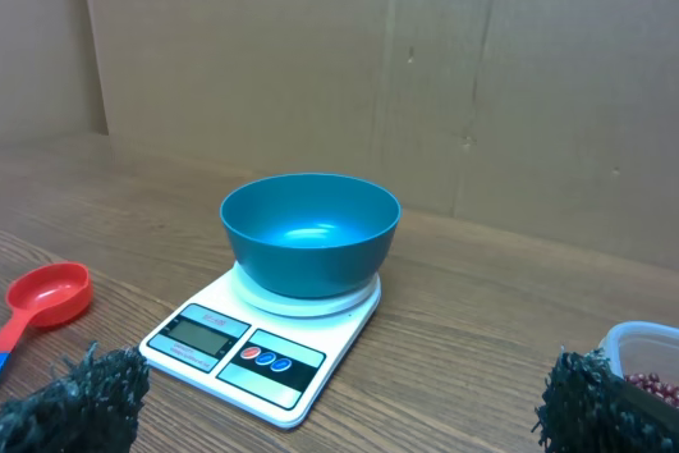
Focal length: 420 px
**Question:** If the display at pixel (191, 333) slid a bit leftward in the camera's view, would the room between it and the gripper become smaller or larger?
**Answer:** larger

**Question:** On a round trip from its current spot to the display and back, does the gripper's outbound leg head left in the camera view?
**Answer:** yes

